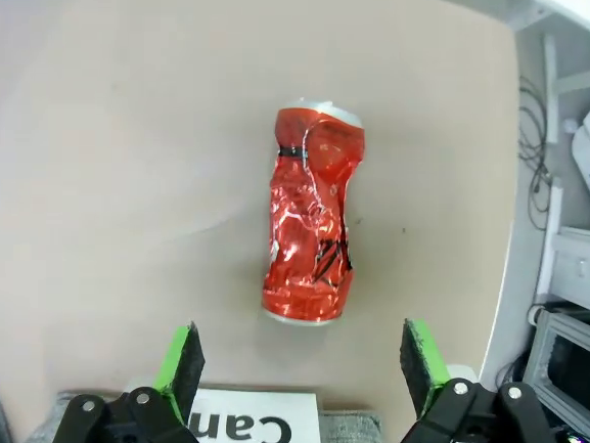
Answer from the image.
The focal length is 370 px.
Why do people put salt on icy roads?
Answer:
Salt lowers the freezing point of water, which helps the ice melt.
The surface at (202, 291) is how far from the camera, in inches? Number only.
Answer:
9.7
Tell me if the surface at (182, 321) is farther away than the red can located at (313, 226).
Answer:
Yes.
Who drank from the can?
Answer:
The photo can't tell me who drank from it.
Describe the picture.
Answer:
A crushed red can lies on a plain beige surface, with two black and green gripper fingers, a white label and some cables around the edges.
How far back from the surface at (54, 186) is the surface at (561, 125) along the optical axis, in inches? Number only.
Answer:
35.9
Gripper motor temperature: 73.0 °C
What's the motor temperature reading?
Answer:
The gripper motor temperature reads 73.0 °C.
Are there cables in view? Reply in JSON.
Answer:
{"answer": "yes"}
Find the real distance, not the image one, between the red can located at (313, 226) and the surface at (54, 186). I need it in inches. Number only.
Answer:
7.5
